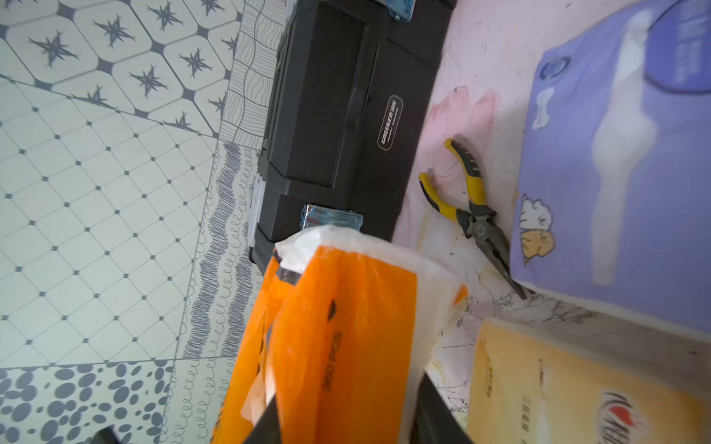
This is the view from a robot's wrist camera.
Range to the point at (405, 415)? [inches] 2.7 inches
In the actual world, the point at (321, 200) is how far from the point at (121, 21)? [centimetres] 45.3 centimetres
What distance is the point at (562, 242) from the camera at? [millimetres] 127 millimetres
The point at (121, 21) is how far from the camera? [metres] 0.401 metres
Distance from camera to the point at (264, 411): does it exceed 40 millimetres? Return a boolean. true
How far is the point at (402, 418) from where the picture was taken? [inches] 2.7 inches
